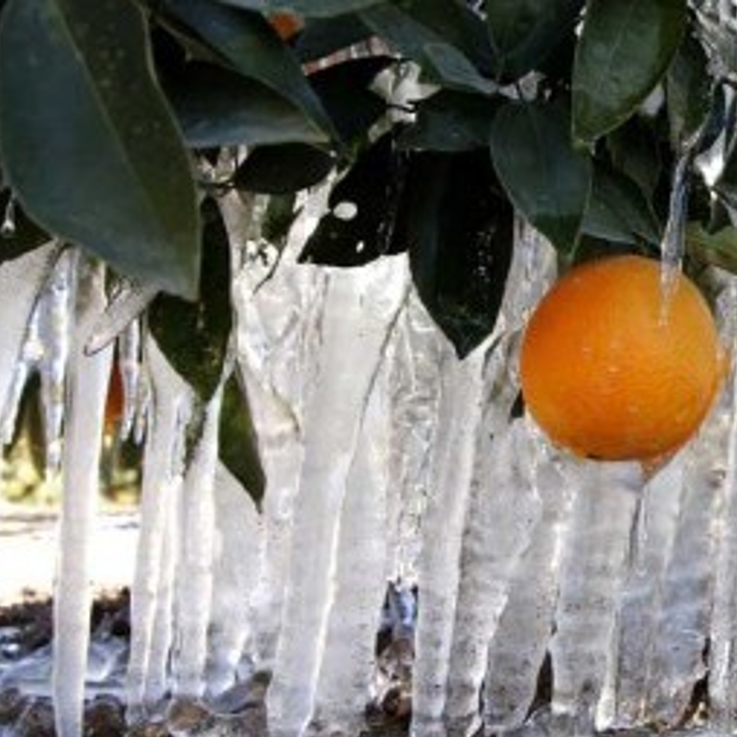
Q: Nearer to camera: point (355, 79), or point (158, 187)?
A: point (158, 187)
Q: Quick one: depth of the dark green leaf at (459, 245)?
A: 88.5 centimeters
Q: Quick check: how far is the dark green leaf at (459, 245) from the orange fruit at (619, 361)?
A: 7.3 centimeters
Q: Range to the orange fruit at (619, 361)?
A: 86.9 centimeters
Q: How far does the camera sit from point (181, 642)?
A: 127.6 centimeters
